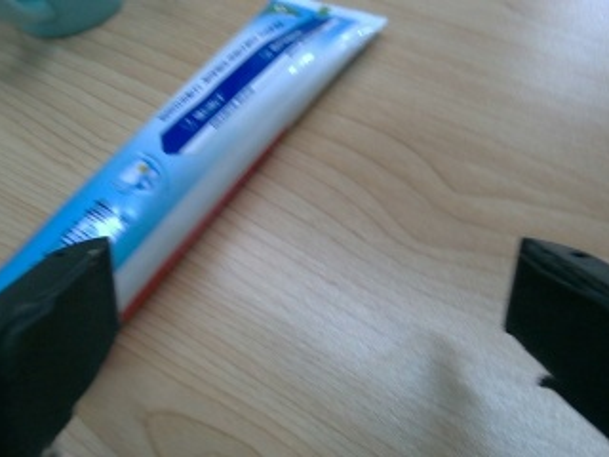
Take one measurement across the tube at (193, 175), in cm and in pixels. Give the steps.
Actual span ~ 3.9 cm
Edges: (145, 126), (224, 206)
Apparent span = sqrt((224 - 145)**2 + (206 - 126)**2) = 112 px
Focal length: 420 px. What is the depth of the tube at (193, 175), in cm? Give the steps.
Distance from the camera = focal length * actual span / apparent span = 420 * 3.9 / 112 = 14.6 cm
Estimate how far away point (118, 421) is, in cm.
12.6
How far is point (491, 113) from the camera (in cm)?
16.5
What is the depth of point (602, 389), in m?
0.07
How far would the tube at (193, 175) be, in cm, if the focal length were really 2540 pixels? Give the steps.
Distance from the camera = focal length * actual span / apparent span = 2540 * 3.9 / 112 = 88.4 cm
